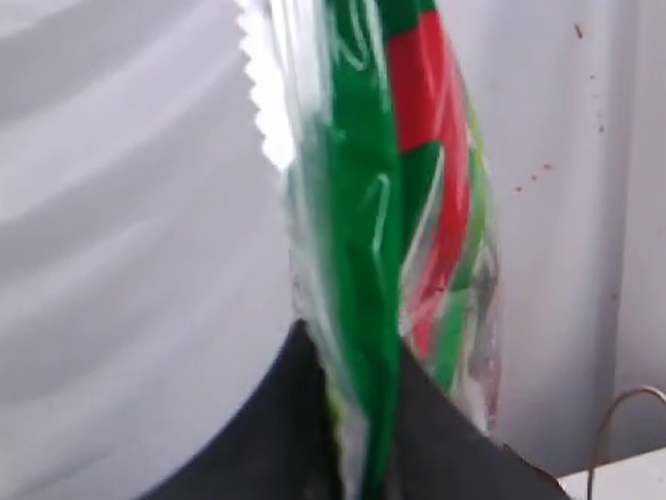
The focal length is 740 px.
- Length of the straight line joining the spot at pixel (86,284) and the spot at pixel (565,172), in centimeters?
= 53.4
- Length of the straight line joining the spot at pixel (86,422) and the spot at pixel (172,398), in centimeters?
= 9.6
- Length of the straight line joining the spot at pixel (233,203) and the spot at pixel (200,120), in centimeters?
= 9.9
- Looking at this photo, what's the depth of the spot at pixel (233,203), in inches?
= 31.4
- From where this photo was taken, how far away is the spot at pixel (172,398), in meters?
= 0.877
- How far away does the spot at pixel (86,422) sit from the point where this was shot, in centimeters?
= 85.9
